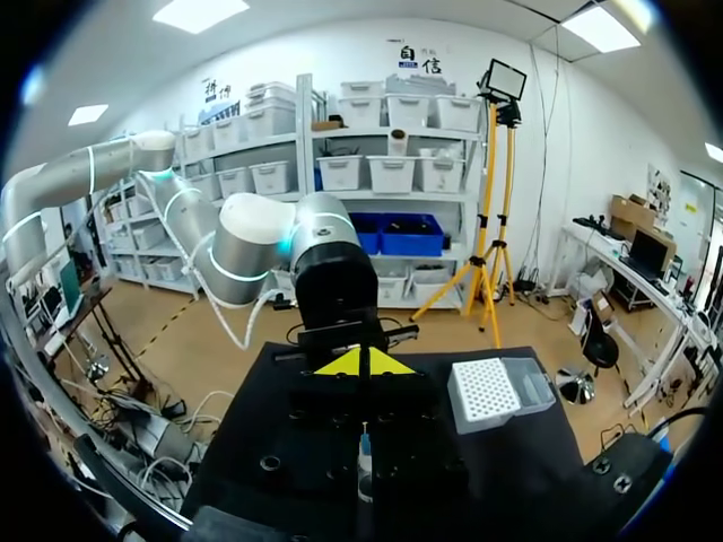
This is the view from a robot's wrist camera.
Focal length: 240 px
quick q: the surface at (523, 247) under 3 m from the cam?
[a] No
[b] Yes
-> b
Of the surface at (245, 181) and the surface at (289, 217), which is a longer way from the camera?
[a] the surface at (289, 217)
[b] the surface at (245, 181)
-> b
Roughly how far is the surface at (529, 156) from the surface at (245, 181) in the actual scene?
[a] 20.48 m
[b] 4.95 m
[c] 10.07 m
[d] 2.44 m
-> d
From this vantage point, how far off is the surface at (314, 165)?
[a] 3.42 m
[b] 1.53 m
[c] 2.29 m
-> b
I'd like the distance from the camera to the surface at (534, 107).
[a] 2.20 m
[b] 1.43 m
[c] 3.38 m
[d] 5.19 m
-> b
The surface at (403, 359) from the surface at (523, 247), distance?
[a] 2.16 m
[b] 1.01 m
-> a
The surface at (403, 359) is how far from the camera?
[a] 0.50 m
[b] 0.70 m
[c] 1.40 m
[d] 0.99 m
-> a
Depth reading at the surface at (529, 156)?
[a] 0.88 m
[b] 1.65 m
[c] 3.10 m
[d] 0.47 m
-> b
